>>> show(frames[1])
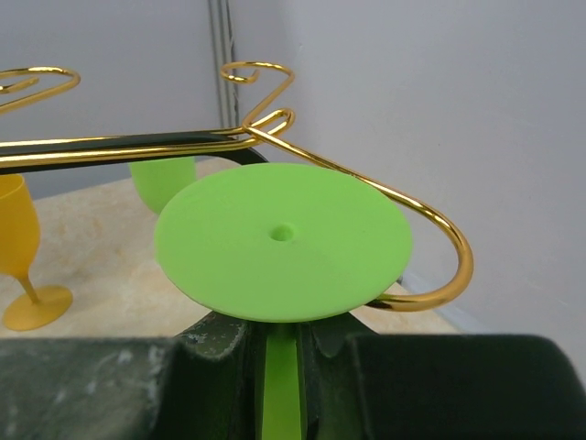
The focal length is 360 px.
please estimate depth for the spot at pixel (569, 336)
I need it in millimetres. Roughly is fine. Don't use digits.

three hundred forty-eight millimetres

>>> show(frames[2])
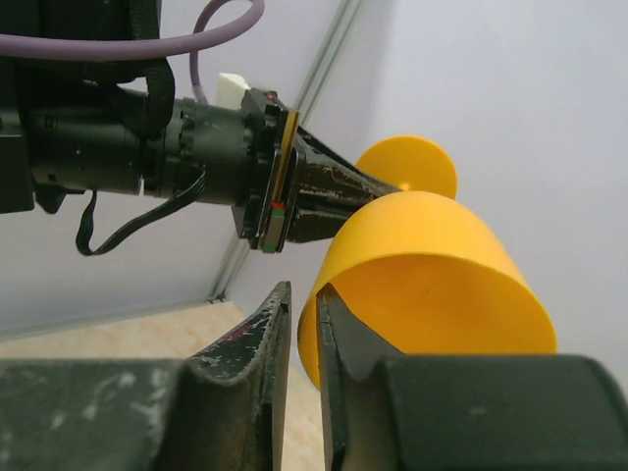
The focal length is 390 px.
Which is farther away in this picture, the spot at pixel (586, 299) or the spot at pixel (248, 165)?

the spot at pixel (586, 299)

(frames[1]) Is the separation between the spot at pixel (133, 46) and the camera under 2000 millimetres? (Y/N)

Y

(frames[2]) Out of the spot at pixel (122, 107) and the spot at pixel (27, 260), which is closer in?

the spot at pixel (122, 107)

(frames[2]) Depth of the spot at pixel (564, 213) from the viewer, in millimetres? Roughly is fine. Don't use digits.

five hundred thirty-six millimetres

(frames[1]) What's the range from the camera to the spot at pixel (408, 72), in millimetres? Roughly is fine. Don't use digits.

four hundred twenty millimetres

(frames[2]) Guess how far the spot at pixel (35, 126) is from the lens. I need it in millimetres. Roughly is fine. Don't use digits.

one hundred seventy millimetres

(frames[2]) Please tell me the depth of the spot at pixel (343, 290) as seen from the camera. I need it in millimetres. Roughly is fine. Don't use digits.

one hundred seventy-four millimetres

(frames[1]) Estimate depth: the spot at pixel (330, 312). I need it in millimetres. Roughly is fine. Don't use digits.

eighty-five millimetres

